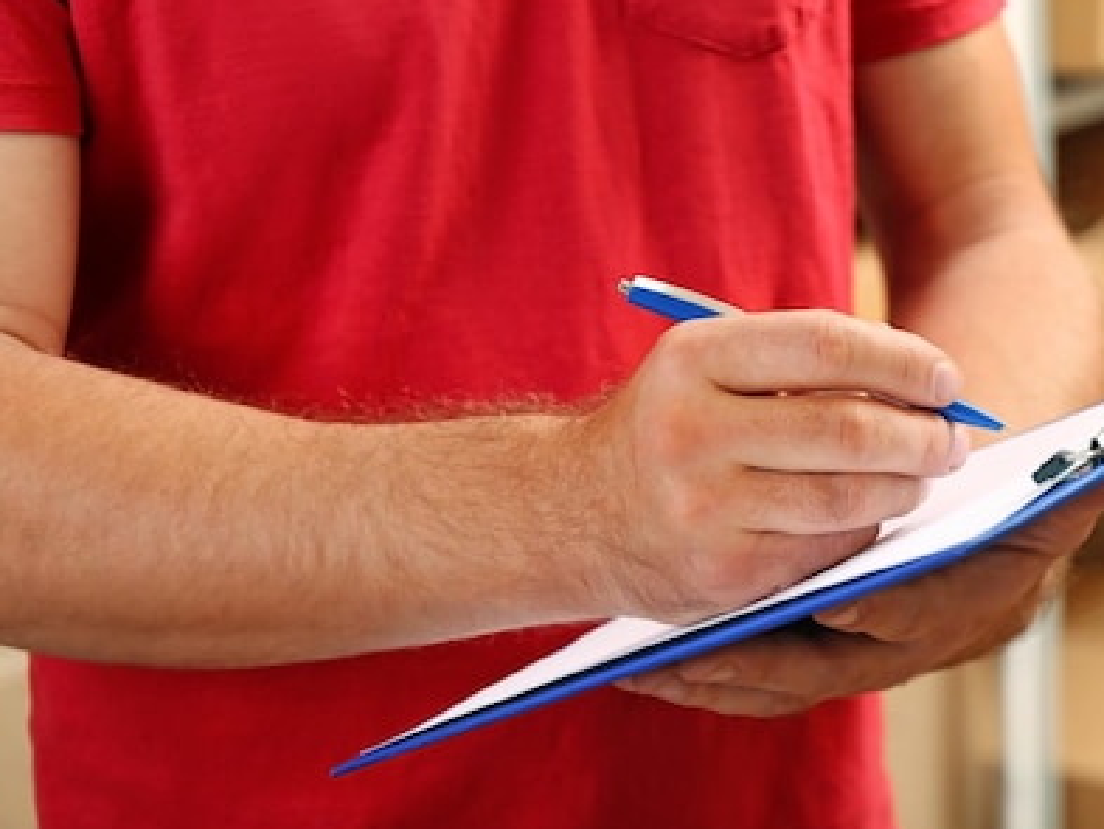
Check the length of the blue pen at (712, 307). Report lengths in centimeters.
12.1 cm.

